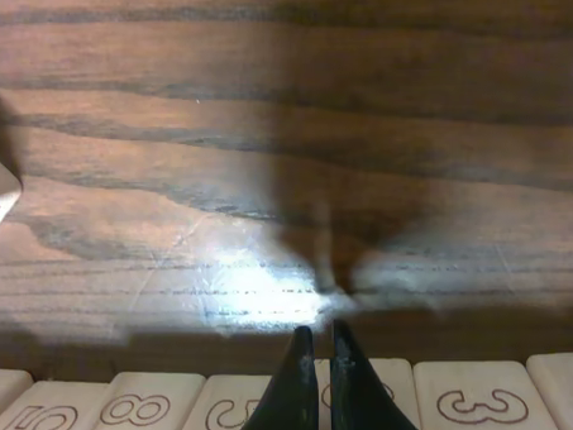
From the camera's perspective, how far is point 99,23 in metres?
0.099

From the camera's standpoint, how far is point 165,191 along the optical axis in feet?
0.360

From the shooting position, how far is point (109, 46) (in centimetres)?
10.0

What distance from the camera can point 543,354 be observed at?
10.5cm

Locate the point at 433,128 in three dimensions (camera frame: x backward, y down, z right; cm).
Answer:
(-9.2, -2.0, 3.4)

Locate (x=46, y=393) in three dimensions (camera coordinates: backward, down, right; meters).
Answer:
(-0.132, 0.056, -0.074)

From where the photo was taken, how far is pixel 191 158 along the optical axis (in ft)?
0.346

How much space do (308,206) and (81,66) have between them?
6.6 centimetres

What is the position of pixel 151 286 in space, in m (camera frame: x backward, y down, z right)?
(-0.120, 0.020, -0.038)

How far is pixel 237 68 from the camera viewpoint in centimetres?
9.6

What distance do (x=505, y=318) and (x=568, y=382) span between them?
0.064 ft

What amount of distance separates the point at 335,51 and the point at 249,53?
0.020 metres

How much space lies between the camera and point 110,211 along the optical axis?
114 millimetres

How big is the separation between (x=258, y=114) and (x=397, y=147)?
0.034m

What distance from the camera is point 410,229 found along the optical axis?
10.0 cm

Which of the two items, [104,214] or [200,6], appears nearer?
[200,6]

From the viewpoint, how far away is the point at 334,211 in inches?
4.04

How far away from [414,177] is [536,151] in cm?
2.8

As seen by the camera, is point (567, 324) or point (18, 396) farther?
point (18, 396)

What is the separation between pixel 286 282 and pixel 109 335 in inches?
2.34
